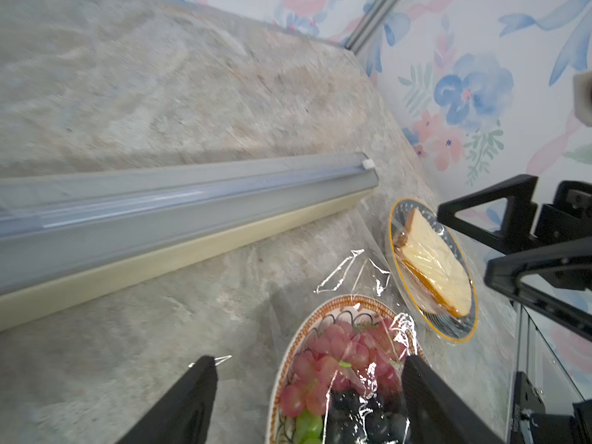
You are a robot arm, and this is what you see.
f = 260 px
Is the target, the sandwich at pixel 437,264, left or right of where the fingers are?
Right
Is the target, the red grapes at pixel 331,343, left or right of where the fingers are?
Right
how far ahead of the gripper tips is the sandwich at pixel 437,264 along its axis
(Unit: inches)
9.0in
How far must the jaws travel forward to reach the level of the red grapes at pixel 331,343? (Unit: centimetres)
8.2cm
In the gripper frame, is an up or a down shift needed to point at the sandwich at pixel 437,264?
Down
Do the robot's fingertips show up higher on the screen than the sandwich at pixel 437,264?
No
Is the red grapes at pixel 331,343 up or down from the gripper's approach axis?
Down
